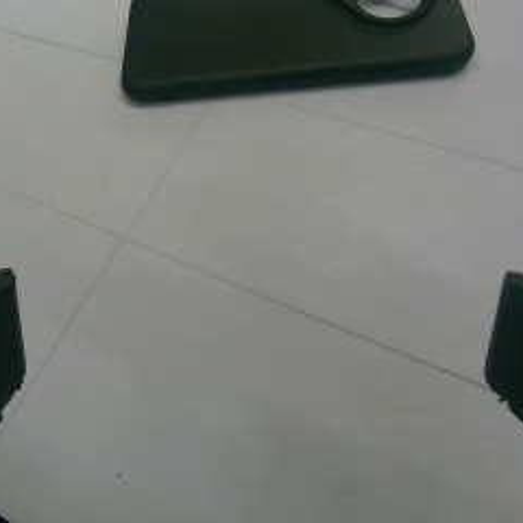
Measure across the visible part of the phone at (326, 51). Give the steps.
Physical size ≈ 16.6 cm
Edge pixels: (125, 51), (473, 51)
Size in the image = 473 − 125 = 348 px
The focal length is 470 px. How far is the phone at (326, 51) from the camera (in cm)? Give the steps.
Distance from the camera = focal length × physical size ÷ size in the image = 470 × 16.6 ÷ 348 = 22.4 cm
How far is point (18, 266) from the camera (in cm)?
20.5
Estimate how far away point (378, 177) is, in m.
0.199
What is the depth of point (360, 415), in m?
0.160
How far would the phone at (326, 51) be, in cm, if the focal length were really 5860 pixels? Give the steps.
Distance from the camera = focal length × physical size ÷ size in the image = 5860 × 16.6 ÷ 348 = 279.5 cm
